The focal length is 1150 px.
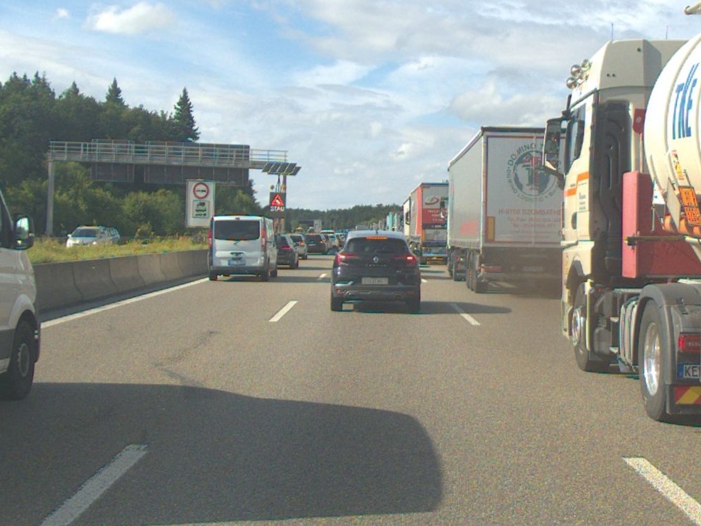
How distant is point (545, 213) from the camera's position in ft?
91.0

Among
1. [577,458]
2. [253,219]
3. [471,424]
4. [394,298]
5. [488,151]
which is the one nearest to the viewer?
[577,458]

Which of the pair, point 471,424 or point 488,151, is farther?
point 488,151

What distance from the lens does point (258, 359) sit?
14084 millimetres

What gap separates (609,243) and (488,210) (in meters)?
15.1

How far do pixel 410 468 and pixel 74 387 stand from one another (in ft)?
16.2

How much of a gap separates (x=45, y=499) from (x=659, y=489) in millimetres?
3619

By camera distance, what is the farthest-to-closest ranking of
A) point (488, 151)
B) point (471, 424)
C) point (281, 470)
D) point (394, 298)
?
point (488, 151), point (394, 298), point (471, 424), point (281, 470)

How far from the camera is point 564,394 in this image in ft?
36.4

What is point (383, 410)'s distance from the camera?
9.86 meters

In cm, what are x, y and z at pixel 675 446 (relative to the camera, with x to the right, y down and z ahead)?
(248, 133, 865)

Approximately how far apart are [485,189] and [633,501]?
21168mm

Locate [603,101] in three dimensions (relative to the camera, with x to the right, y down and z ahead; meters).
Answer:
(2.77, -1.69, 12.42)

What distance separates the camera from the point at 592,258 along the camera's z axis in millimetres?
12393

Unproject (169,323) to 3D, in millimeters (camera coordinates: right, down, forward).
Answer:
(-3011, 963, 19309)

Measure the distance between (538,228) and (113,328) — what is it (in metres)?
12.5

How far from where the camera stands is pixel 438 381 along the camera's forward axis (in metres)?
12.1

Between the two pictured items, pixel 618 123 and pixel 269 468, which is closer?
pixel 269 468

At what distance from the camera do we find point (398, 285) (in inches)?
867

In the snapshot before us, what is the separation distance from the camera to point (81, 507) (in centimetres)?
652

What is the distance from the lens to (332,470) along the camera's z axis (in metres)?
7.43

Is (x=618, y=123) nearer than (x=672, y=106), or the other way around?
(x=672, y=106)

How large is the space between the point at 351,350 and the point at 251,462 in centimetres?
733
